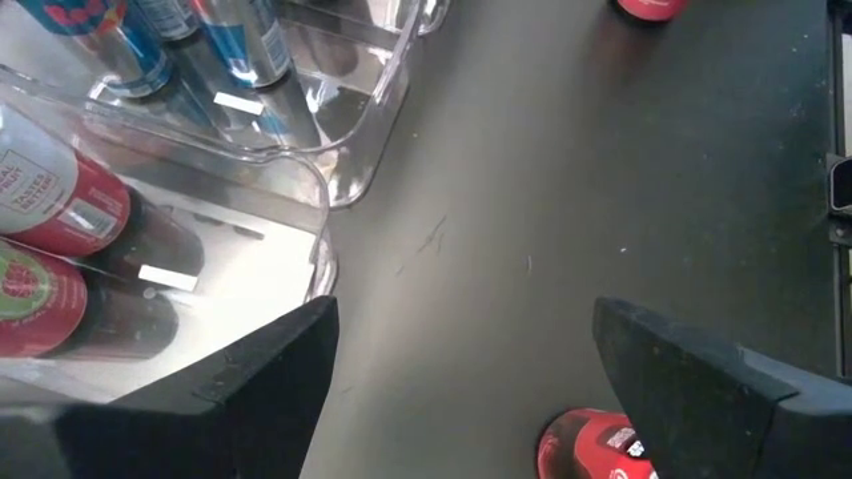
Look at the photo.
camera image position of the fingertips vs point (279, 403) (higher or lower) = higher
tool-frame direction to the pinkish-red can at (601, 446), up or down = down
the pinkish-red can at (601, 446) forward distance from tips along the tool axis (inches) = 2.2
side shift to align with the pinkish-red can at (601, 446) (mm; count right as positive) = 67
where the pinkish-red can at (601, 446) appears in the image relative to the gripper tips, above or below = below
